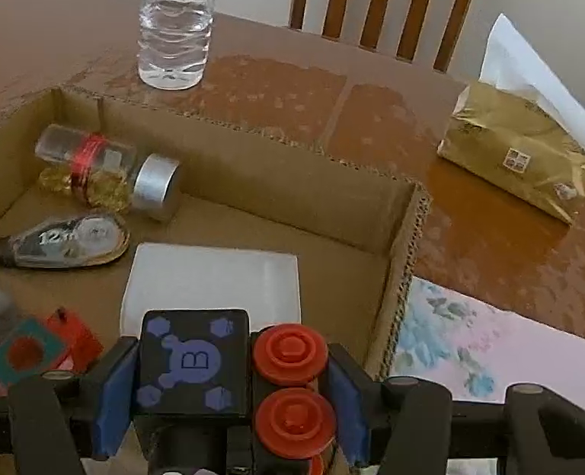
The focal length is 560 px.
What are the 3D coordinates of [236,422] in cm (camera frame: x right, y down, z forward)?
(-1.2, 4.3, 12.6)

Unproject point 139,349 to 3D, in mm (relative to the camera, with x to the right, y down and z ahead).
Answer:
(-37, 28, 134)

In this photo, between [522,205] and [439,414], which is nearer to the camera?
[439,414]

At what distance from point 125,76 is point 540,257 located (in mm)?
392

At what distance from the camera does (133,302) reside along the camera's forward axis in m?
0.256

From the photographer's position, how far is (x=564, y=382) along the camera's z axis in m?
0.332

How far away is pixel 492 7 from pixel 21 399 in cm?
125.0

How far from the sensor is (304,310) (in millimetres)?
330

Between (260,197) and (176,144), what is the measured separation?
6.4 cm

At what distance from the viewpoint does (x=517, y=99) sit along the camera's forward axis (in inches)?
17.03

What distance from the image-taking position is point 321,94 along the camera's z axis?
20.29 inches

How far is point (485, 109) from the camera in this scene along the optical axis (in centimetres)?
44.4

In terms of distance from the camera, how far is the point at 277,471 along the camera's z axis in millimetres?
123

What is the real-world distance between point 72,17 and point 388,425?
1.972ft

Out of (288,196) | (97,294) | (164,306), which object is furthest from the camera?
(288,196)

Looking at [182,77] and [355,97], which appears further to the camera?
[355,97]

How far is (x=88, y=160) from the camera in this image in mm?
323

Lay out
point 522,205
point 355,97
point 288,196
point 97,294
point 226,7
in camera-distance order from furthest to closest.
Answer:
point 226,7 → point 355,97 → point 522,205 → point 288,196 → point 97,294

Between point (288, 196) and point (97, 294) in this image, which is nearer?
point (97, 294)

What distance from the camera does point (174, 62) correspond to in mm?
466

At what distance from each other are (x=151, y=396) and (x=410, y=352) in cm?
23.6

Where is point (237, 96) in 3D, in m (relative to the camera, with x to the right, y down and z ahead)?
(-0.048, -0.126, 0.493)

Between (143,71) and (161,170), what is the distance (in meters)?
0.194
